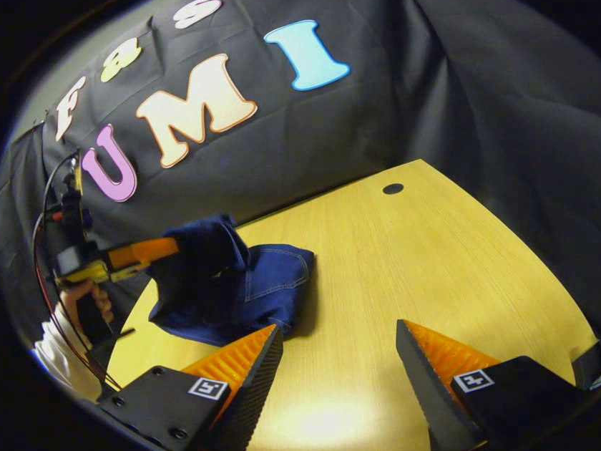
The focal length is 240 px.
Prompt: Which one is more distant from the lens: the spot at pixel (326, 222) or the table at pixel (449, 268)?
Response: The spot at pixel (326, 222)

